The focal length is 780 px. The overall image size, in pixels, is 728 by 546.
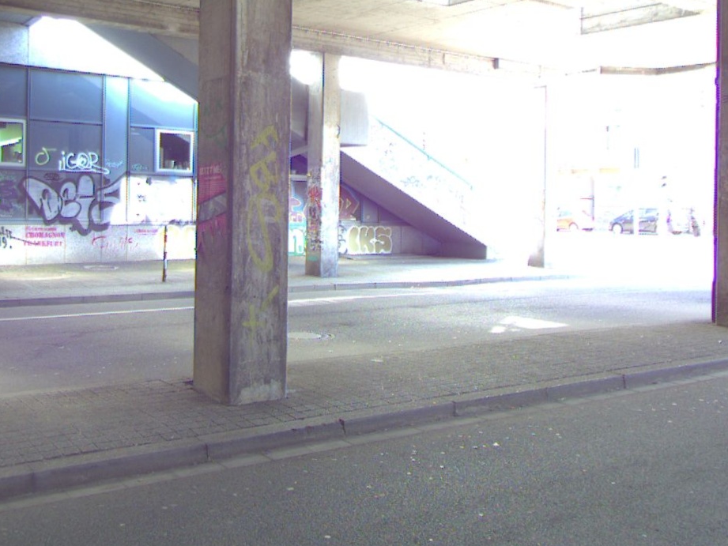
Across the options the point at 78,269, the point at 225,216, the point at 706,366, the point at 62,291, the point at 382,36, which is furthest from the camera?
the point at 382,36

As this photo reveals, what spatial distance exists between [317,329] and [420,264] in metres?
9.54

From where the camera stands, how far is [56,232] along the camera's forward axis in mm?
15954

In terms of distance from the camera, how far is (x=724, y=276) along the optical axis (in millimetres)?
10101

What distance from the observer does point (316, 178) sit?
52.1ft

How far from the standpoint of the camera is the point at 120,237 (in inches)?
667

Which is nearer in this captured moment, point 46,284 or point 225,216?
point 225,216

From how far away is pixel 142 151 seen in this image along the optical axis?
56.0 ft

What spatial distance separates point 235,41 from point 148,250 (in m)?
13.0

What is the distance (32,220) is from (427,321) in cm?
976

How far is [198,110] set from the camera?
526 centimetres

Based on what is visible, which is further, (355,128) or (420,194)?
(420,194)

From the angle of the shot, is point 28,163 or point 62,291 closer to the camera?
point 62,291

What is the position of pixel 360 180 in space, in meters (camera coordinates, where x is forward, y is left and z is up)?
(20.57, 0.13, 2.34)

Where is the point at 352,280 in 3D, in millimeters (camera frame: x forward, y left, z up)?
(15335, 265, -131)

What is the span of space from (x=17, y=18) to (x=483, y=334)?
1193cm

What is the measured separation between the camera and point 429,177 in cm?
2049

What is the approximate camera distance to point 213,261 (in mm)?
5216

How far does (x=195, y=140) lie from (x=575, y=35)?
530 inches

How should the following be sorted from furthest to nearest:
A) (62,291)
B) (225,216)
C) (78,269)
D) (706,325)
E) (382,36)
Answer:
(382,36), (78,269), (62,291), (706,325), (225,216)

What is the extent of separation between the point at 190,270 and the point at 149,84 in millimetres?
12816

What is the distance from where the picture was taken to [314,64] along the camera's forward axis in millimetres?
15761

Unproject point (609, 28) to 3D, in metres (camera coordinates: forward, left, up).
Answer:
(16.24, -4.82, 4.73)
